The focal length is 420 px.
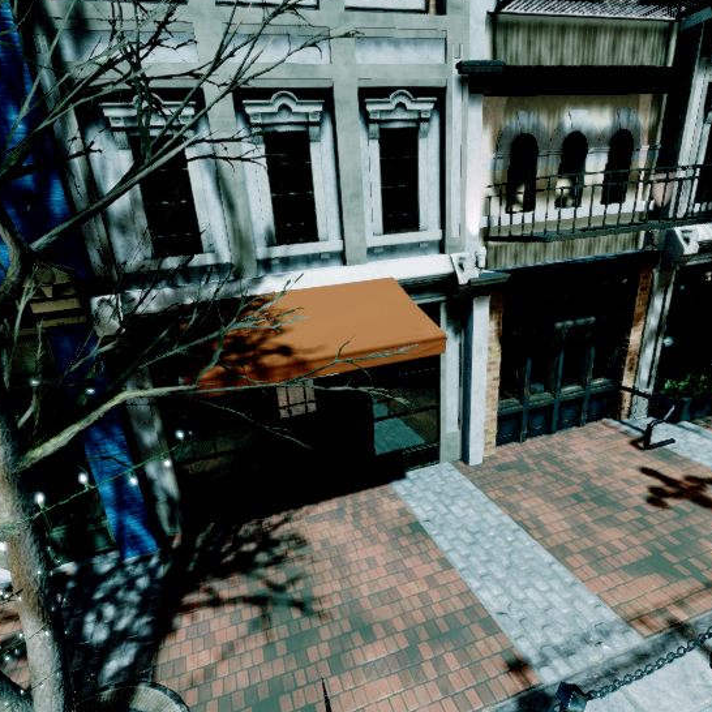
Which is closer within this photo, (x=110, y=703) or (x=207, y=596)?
(x=110, y=703)

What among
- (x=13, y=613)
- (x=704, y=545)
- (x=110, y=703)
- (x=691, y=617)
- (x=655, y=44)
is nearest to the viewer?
(x=110, y=703)

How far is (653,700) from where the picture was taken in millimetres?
3812

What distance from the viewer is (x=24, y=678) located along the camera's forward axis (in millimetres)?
4205

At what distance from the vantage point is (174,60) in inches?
193

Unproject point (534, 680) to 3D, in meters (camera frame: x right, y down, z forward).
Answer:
(1.75, 3.20, 4.04)

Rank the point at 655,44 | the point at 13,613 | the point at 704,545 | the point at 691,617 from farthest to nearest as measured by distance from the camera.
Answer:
the point at 655,44, the point at 704,545, the point at 13,613, the point at 691,617

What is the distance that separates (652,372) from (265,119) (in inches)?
338

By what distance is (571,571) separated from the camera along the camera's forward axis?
17.3 ft

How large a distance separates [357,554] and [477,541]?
5.56ft

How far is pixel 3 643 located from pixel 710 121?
515 inches

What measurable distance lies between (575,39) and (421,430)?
650 cm

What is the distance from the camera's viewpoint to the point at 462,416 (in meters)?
7.61

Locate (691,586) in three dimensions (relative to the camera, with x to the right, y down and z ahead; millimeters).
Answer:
(3964, 2738, 5011)

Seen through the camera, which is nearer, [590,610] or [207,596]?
[590,610]

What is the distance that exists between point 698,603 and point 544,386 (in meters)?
4.18

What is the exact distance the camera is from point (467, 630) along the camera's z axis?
4.57 m

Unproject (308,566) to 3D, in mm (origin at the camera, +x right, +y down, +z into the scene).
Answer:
(-661, 2898, 5548)

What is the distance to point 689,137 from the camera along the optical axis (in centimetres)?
750

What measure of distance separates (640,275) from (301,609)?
317 inches

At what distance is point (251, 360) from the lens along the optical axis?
4.45 meters

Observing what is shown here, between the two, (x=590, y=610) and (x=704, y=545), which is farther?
(x=704, y=545)

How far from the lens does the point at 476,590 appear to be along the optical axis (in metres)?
5.05
